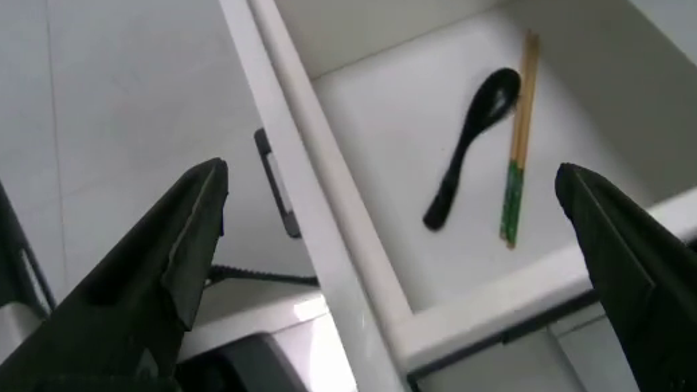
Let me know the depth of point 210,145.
37.3 inches

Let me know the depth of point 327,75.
18.7 inches

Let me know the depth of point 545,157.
16.0 inches

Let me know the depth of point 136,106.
40.5 inches

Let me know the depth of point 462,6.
17.8 inches

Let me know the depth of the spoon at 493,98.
16.2 inches

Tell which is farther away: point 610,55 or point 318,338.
point 318,338

